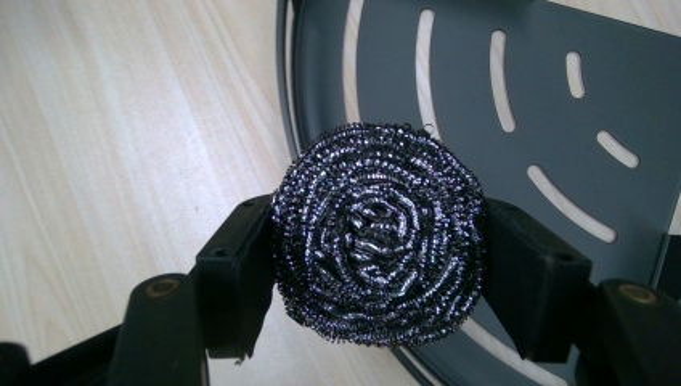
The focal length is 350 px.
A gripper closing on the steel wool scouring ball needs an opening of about 1.8in.
